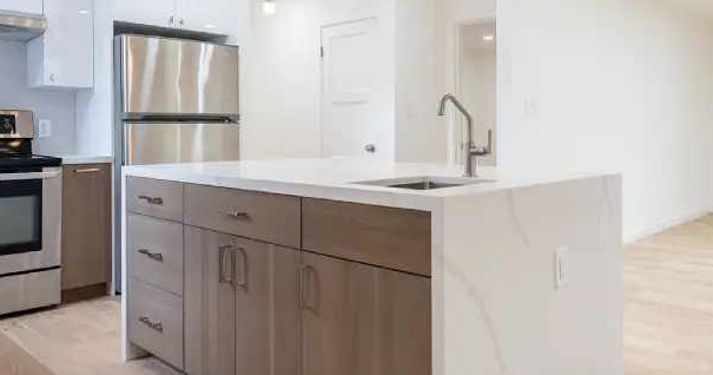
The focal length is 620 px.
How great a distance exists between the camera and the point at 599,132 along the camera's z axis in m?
5.08

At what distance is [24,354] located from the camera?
3.04 meters

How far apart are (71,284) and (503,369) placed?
3054 millimetres

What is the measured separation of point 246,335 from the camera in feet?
7.07

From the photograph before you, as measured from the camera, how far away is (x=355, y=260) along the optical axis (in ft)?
5.65

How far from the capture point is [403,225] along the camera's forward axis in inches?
62.0

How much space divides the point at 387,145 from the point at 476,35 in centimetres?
255

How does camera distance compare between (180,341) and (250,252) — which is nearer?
(250,252)

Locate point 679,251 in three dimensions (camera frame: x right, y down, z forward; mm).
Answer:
(2706, 529, 5092)

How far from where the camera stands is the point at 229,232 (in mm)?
2217

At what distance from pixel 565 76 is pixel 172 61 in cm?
285

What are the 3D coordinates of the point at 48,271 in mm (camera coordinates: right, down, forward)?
(-1759, 470, 3785)

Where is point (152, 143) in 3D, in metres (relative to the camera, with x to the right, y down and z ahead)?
(-1.29, -0.30, 4.08)

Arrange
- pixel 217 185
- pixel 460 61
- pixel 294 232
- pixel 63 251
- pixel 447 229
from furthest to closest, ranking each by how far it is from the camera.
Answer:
pixel 460 61
pixel 63 251
pixel 217 185
pixel 294 232
pixel 447 229

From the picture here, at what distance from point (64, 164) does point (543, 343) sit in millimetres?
3075

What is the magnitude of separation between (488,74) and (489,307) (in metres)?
6.93

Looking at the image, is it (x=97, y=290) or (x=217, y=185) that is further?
(x=97, y=290)

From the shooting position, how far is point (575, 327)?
198 centimetres

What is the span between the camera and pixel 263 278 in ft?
6.77

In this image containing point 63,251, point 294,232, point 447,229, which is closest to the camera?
point 447,229

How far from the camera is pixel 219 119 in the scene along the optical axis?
4.40m

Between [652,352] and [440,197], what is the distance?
196cm

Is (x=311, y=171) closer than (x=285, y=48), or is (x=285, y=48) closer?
(x=311, y=171)
